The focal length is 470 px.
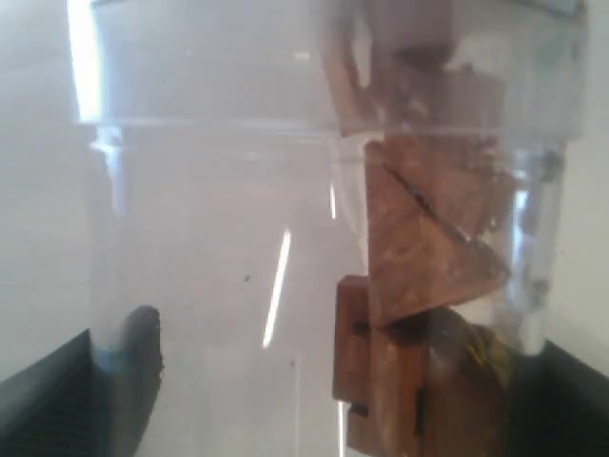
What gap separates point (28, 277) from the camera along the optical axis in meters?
0.43

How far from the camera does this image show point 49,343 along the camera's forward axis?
0.41 meters

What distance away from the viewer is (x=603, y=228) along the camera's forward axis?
10.98 inches

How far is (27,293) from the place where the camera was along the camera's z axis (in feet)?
1.38

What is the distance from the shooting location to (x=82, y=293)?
429 mm

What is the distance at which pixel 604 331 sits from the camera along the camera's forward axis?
0.31 meters

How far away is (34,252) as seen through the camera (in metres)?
0.43

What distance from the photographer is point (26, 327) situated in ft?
1.35

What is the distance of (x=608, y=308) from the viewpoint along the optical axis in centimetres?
29.9
